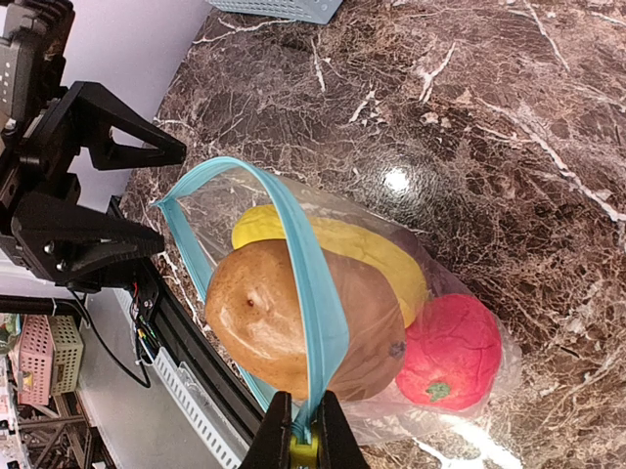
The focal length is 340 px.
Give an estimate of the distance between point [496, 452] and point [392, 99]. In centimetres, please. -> 31.4 centimetres
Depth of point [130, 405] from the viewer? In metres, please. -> 0.502 metres
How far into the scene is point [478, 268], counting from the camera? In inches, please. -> 8.9 inches
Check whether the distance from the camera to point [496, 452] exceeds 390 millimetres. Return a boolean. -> false
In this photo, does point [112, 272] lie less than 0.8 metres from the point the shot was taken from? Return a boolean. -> true
